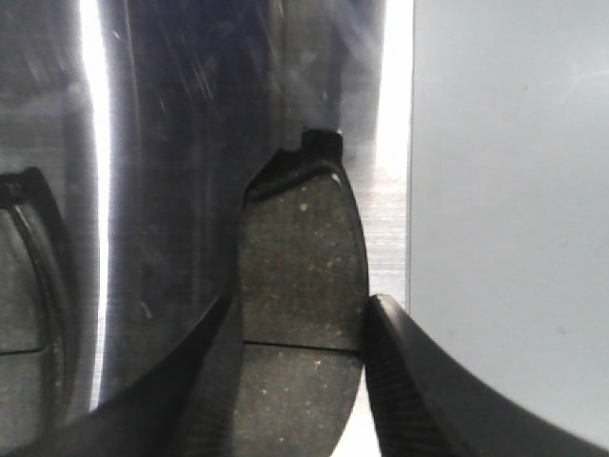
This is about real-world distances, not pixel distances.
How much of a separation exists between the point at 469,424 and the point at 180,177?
15.4cm

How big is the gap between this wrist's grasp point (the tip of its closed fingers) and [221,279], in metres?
0.085

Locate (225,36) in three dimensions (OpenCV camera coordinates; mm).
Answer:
(-31, -69, 184)

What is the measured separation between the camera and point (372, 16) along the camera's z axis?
0.181m

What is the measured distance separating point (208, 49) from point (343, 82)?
0.179ft

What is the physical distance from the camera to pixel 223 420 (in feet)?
0.314

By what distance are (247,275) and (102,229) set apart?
10.9 cm

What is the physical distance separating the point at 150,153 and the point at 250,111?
1.75 inches

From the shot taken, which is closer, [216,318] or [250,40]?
[216,318]

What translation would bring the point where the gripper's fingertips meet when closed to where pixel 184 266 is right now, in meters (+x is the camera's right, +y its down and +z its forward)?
(-0.051, -0.008, 0.077)

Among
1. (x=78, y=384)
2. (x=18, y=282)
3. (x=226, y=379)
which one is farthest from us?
(x=78, y=384)

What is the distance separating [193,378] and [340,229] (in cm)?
4.9

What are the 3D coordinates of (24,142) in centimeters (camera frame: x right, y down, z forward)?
(-11.4, -2.9, 19.2)

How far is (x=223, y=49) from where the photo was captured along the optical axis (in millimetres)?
185

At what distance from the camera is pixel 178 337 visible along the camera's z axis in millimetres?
175

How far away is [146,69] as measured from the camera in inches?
7.42

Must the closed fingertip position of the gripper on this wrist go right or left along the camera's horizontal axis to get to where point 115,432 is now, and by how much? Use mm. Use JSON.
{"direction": "left", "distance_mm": 25}

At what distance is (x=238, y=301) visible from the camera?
11.5 centimetres

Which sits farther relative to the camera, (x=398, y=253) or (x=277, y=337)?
(x=398, y=253)

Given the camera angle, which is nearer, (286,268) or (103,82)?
(286,268)

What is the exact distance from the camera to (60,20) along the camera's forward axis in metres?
0.186

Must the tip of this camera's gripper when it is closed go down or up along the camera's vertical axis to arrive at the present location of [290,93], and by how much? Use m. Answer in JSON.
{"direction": "up", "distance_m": 0.077}

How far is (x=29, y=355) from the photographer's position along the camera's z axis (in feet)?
0.587

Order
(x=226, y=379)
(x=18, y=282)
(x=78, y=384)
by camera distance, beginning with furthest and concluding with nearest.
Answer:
(x=78, y=384), (x=18, y=282), (x=226, y=379)

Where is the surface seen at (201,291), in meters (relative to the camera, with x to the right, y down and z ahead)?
(-0.044, 0.034, 0.199)

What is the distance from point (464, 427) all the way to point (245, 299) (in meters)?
0.060

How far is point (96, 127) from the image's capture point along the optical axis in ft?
0.630
